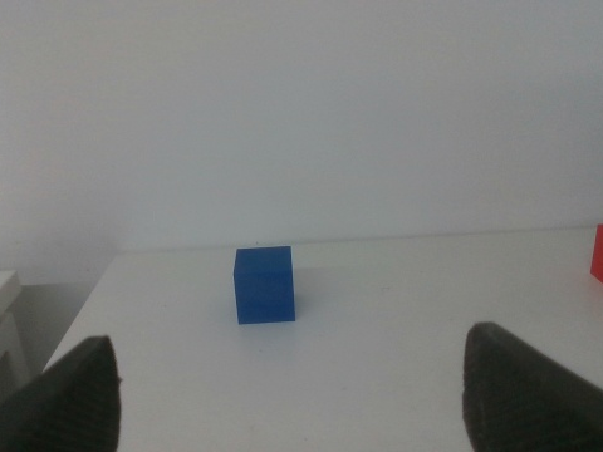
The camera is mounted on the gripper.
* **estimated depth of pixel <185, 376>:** 0.440 m.
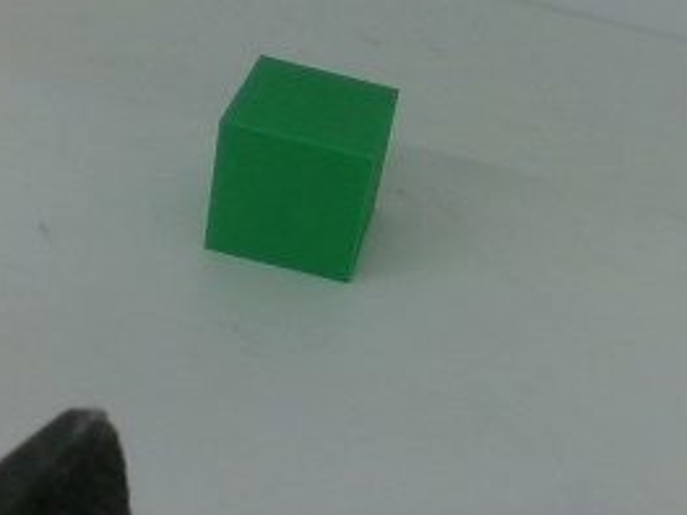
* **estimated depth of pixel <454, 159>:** 0.468 m.
